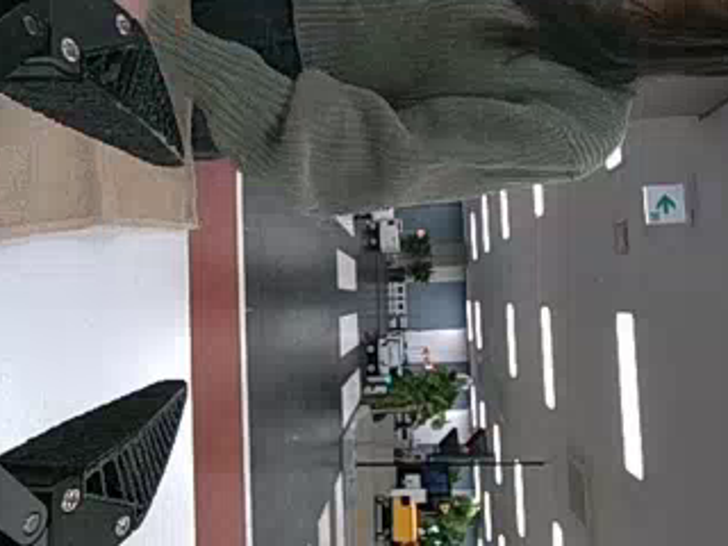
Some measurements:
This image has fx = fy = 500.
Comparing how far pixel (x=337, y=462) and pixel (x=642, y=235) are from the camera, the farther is pixel (x=337, y=462).
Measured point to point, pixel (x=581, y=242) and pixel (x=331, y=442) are 11.4 ft apart.
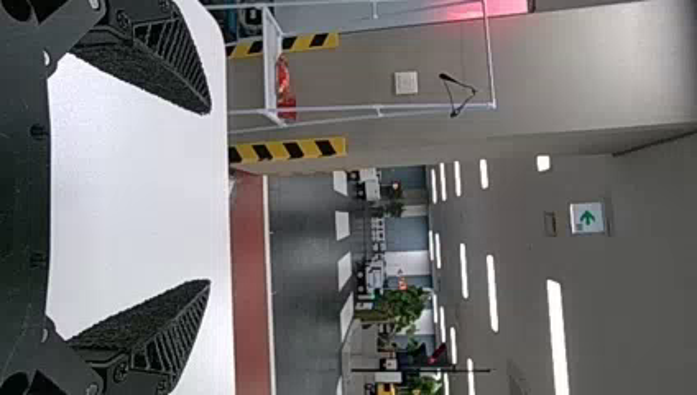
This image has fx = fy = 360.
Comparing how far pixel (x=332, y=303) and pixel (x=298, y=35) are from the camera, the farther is pixel (x=332, y=303).
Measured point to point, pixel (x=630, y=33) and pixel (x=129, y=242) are 8.0 ft apart.
